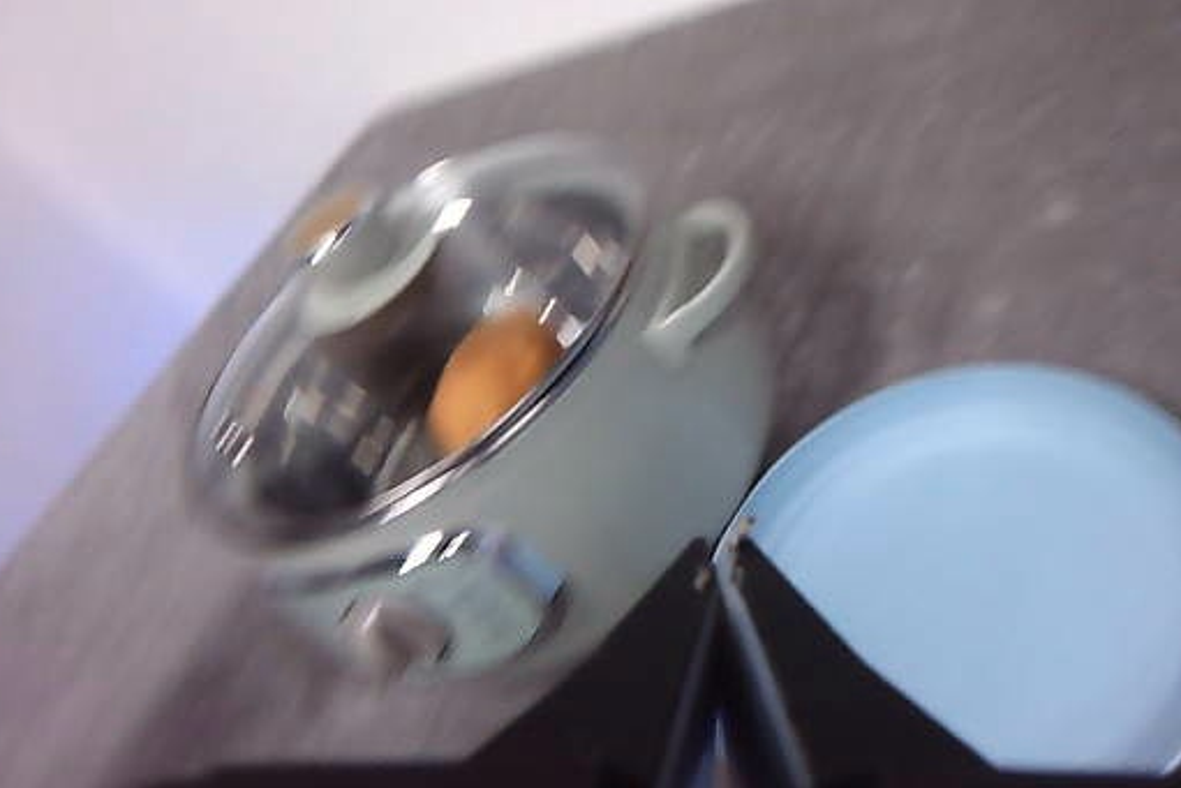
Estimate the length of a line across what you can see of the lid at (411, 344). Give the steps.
True size: about 21.7 cm
Opposite edges: (236, 520), (602, 154)
Apparent size = sqrt((602 - 236)^2 + (520 - 154)^2) = 518 px
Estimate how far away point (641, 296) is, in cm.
39.7
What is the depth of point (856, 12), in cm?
74.4
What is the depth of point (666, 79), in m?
0.819
